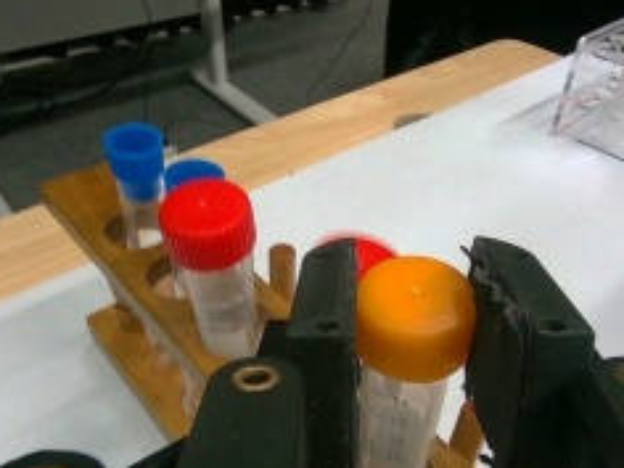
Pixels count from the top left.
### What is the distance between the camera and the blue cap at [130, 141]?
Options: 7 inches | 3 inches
7 inches

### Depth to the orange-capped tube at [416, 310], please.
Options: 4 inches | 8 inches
4 inches

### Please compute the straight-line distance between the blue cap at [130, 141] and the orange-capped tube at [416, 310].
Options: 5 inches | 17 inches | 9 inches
5 inches

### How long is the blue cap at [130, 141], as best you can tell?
1 inch

